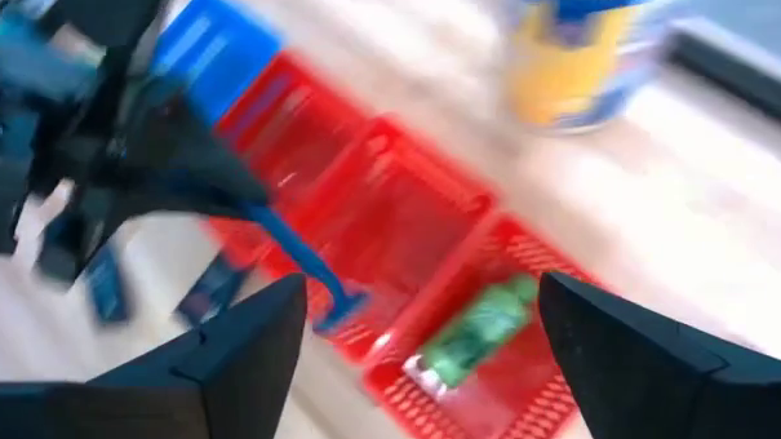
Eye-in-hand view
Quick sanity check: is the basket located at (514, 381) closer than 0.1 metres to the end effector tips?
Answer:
No
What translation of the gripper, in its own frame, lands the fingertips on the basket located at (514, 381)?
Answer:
Right by 0.080 metres, down by 0.163 metres, forward by 0.156 metres
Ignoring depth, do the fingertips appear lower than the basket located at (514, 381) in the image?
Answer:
No
